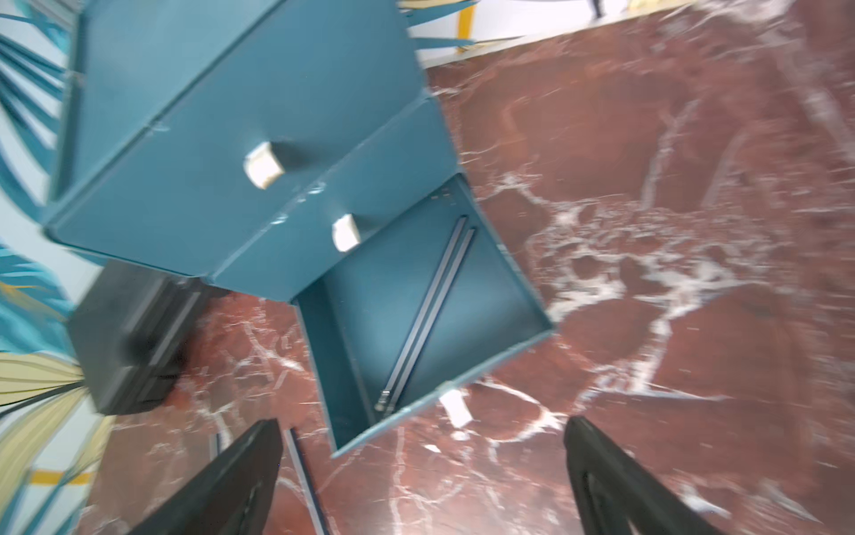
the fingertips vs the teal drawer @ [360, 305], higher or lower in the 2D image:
Lower.
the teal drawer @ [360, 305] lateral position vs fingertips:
Left: 6.5cm.
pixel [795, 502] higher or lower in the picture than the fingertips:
Lower.
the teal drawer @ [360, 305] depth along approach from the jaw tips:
20.5cm.
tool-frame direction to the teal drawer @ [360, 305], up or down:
Down.
